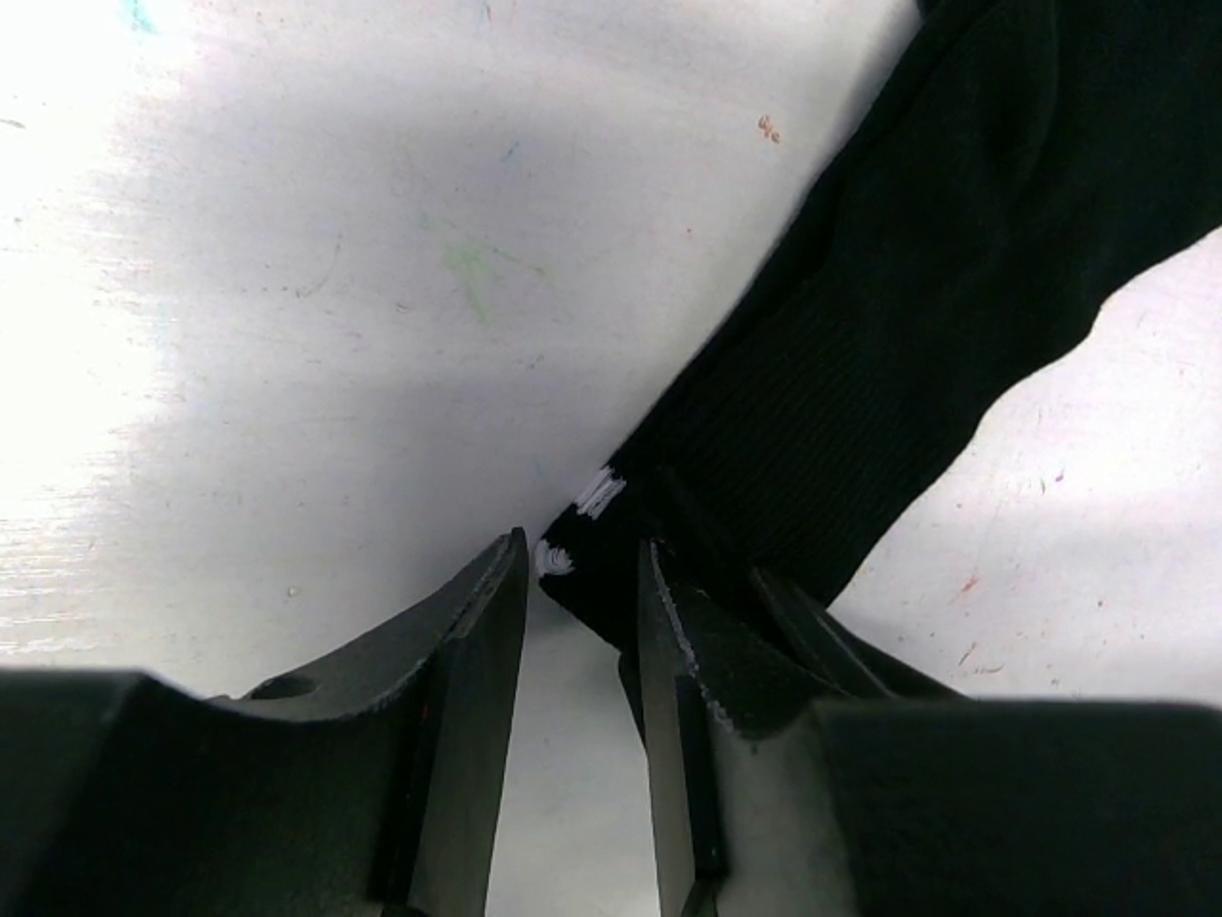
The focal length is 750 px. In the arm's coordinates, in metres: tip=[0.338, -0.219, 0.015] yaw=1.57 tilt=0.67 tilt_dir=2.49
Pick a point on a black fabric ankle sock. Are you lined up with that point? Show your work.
Black fabric ankle sock: at (1051, 167)
Going straight down, the gripper lands at: (567, 540)
Error right in the image: about 0.110 m
Error up in the image: about 0.073 m
Image right, in the arm's axes = (cos(yaw), sin(yaw)) = (cos(1.57), sin(1.57)) = (0.001, 1.000)
Image up, in the arm's axes = (-sin(yaw), cos(yaw)) = (-1.000, 0.001)
Move = error right * image right + error up * image up = 0.110 * (0.001, 1.000) + 0.073 * (-1.000, 0.001) = (-0.073, 0.110) m
New position = tip + move = (0.338, -0.219) + (-0.073, 0.110) = (0.265, -0.109) m
Distance to move = sqrt((-0.073)^2 + 0.110^2) = 0.132 m
Lined up (within 0.02 m)? 0.132 >= 0.02, so no
